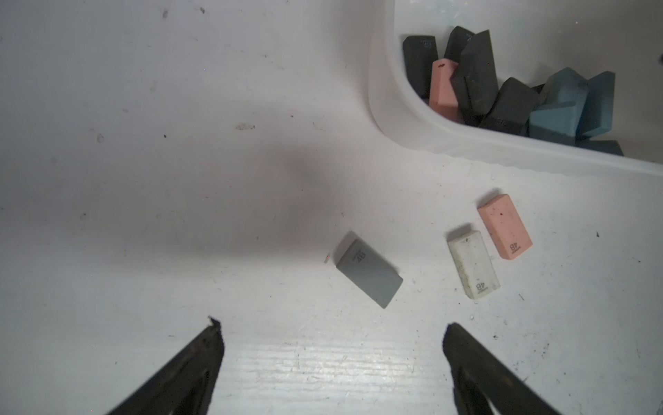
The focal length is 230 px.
In image terms, the vertical direction the pink eraser at (507, 231) must move to reach the black eraser at (420, 48) is up.
From the camera's view, relative to the white storage box at (549, 35), the black eraser at (420, 48) is on the left.
Toward the white storage box at (549, 35), the white eraser at (473, 264) must move in the image in this vertical direction: up.
